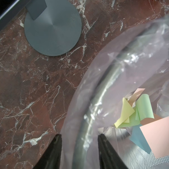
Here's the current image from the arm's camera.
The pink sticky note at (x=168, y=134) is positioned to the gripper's right.
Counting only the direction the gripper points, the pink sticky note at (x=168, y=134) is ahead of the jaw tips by 0.052 metres.
